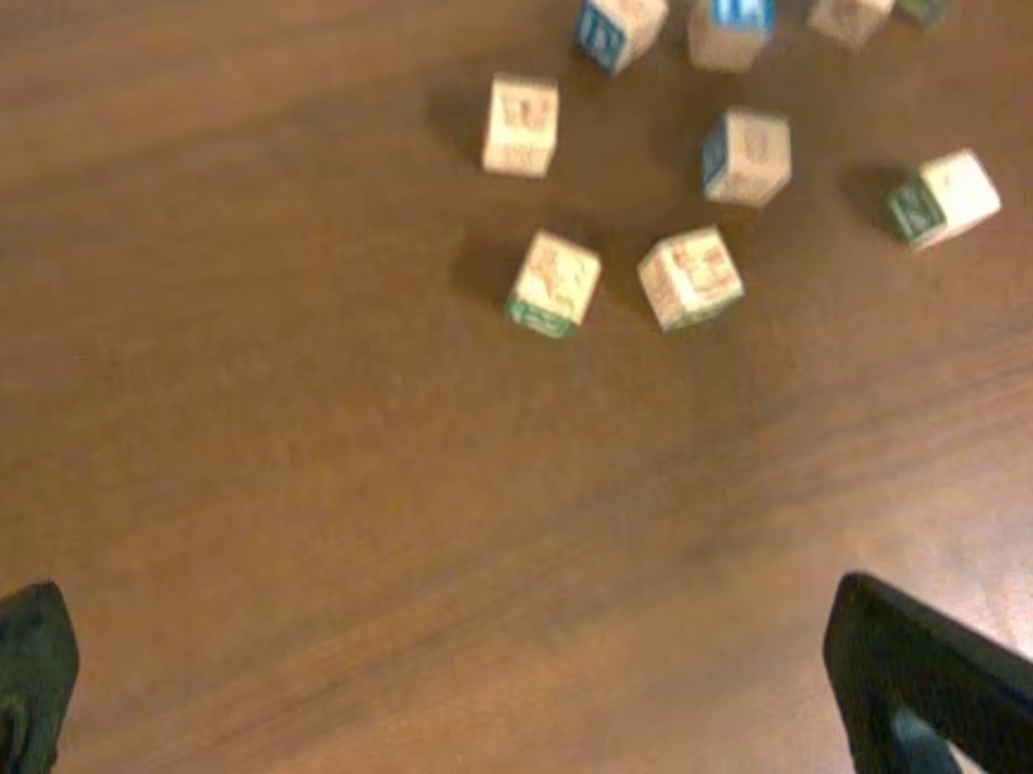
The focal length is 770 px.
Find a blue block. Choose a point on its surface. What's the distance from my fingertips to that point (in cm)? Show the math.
Where the fingertips would meet: pixel (448, 621), depth ≈ 9.5 cm
Blue block: pixel (599, 34), depth ≈ 38.6 cm
Forward = object depth − fingertip depth = 38.6 − 9.5 = 29.1 cm
Right of the fingertips ≈ 7.3 cm
Down from the fingertips ≈ -19.1 cm
Distance = √(forward² + right² + down²) = √(29.1² + 7.3² + (-19.1)²) = 35.6 cm
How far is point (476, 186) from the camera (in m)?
0.37
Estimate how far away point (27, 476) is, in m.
0.32
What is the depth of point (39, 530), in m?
0.31
